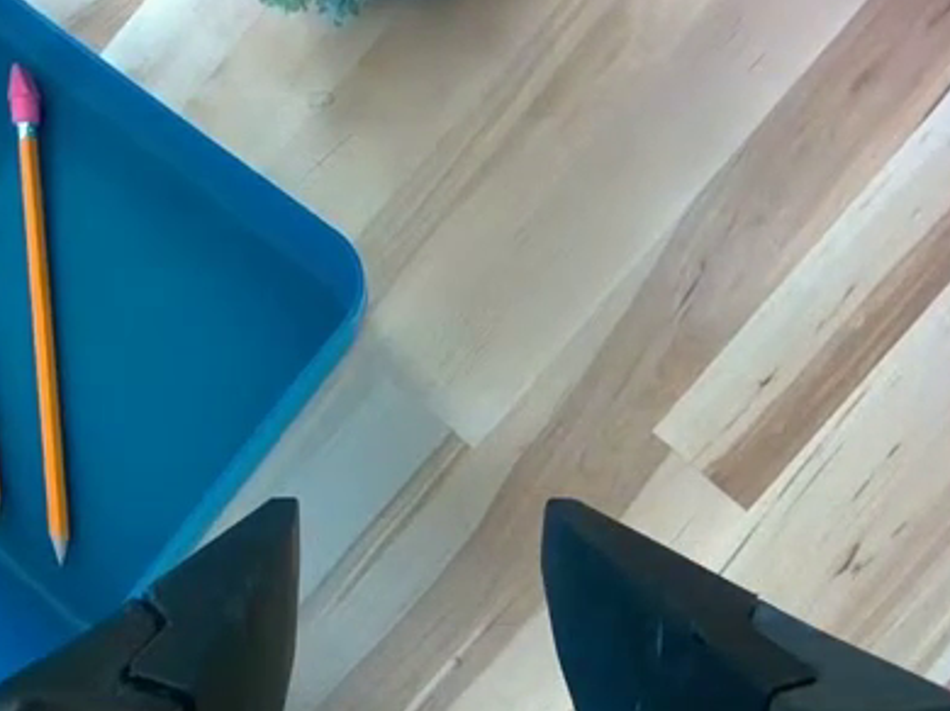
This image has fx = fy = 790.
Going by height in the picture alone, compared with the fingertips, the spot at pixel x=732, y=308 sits higher.
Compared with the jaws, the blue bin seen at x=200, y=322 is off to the left.
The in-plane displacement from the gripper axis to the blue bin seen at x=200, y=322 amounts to 3.0 in to the left and 0.9 in down.
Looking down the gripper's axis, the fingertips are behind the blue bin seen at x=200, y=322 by 8.3 in.
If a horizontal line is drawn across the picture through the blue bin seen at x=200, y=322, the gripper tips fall below it.
